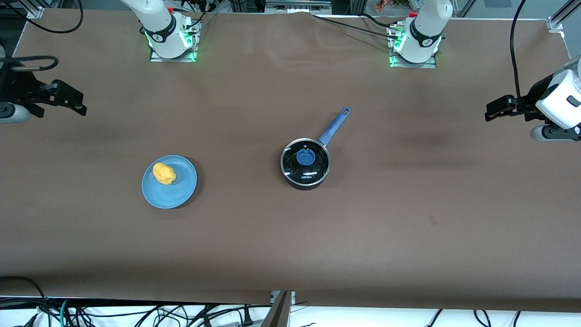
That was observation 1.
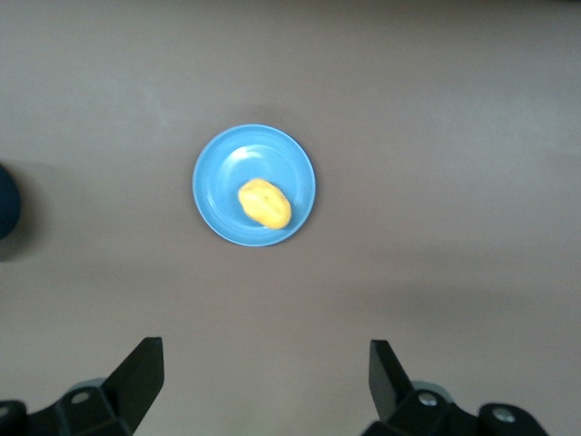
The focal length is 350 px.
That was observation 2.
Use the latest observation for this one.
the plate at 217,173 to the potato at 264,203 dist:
0.10 meters
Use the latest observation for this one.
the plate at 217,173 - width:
0.20 meters
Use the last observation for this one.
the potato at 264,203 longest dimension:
0.09 meters
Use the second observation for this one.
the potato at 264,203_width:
0.06 meters
